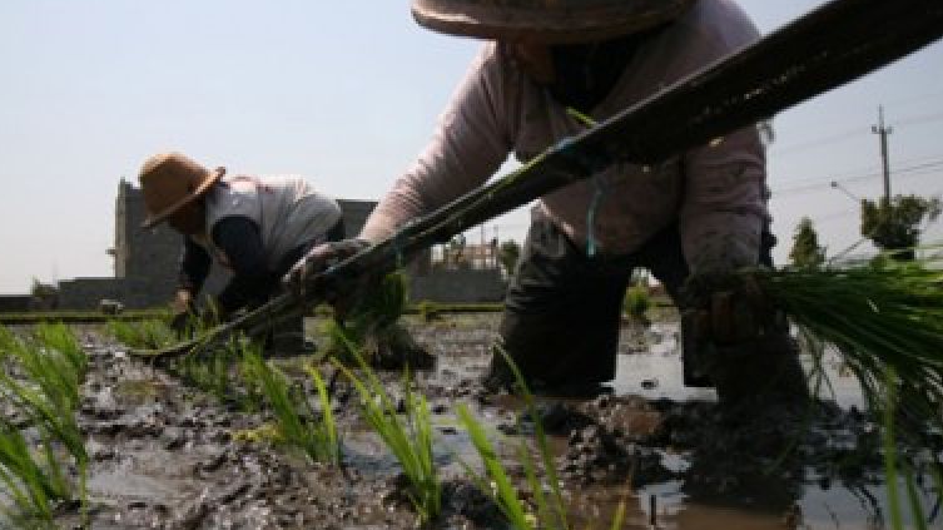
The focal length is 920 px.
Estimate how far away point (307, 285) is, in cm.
149.2
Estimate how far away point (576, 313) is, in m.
1.803
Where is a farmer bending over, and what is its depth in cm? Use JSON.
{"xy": [596, 59], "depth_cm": 132.8}
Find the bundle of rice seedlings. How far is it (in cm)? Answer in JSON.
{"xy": [899, 327], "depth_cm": 108.7}
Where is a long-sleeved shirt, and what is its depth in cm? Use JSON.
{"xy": [616, 191], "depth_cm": 148.9}
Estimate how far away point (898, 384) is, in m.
1.082
